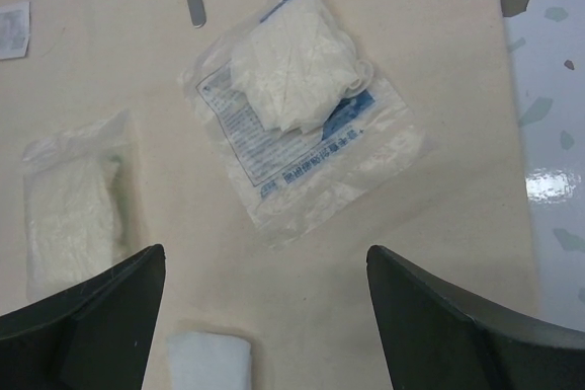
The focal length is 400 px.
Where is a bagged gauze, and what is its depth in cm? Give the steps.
Position in the image: (296, 65)
Endpoints: (250, 104), (341, 31)
Size in the image = sqrt((341 - 250)^2 + (104 - 31)^2) = 117 px
Actual size: about 6.3 cm
Depth = focal length * actual size / size in the image = 400 * 6.3 / 117 = 21.5 cm
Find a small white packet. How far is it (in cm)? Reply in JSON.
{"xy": [1, 33], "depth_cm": 33.8}
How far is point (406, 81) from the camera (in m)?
0.203
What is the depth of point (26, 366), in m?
0.065
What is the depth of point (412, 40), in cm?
20.5
